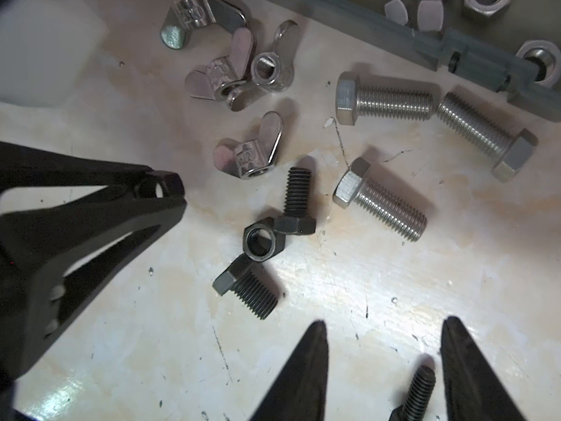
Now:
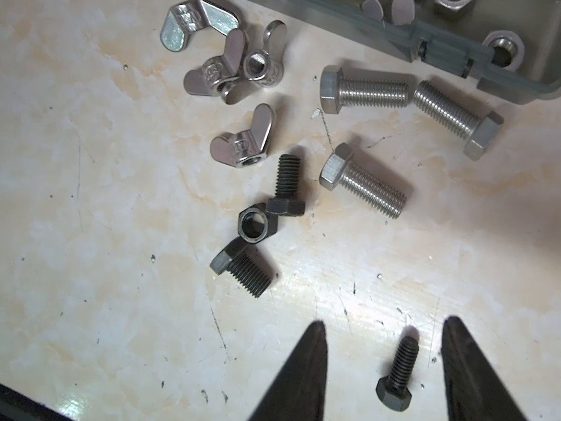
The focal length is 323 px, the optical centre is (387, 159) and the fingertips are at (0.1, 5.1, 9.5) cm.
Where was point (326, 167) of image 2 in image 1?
[341, 185]
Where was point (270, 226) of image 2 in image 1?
[278, 243]
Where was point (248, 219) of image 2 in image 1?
[254, 235]
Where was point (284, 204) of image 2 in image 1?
[294, 223]
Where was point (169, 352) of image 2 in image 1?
[167, 370]
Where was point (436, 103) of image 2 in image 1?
[463, 118]
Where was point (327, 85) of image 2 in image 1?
[344, 95]
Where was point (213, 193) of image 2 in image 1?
[216, 204]
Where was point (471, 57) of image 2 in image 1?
[510, 73]
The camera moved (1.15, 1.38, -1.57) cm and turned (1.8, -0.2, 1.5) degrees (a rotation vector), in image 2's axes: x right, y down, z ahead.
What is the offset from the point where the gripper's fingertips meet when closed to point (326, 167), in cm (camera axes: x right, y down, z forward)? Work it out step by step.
Same point in image 1: (341, 185)
Lens distortion: small
Without the rotation = (341, 185) rotated by (-1.8, 0.2, -1.5) degrees = (343, 196)
Parallax in y = 196 − 167 = 29 px
Pixels from centre = 196 − 159 = 37 px
Depth = (focal length × move down − pixels from centre × move ahead) ÷ parallax = (323 × 1.38 − 37 × (-1.57)) ÷ 29 = (445.74 − (-58.09)) ÷ 29 = 503.83 ÷ 29 = 17.4 cm
Right of the camera = (x − centre x) × depth ÷ focal length = (326 − 387) × 17.4 ÷ 323 = -3.3 cm
Down from the camera = (y − centre y) × depth ÷ focal length = (167 − 159) × 17.4 ÷ 323 = 0.4 cm
Offset = (right, down, depth) − fingertips = (-3.3, 0.4, 17.4) − (0.1, 5.1, 9.5) = (-3.4, -4.7, 7.9) cm
Between the fingers? no
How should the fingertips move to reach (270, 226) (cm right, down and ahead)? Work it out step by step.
Same point in image 1: (278, 243)
Lens distortion: small
Without the rotation = (278, 243) rotated by (-1.8, 0.2, -1.5) degrees = (281, 257)
Parallax in y = 257 − 226 = 31 px
Pixels from centre = 257 − 159 = 98 px
Depth = (focal length × move down − pixels from centre × move ahead) ÷ parallax = (323 × 1.38 − 98 × (-1.57)) ÷ 31 = (445.74 − (-153.86)) ÷ 31 = 599.6 ÷ 31 = 19.3 cm
Right of the camera ≈ -7.0 cm
Down from the camera ≈ 3.8 cm
Offset = (right, down, depth) − fingertips = (-7.0, 3.8, 19.3) − (0.1, 5.1, 9.5) = (-7.1, -1.3, 9.8) cm
Between the fingers? no
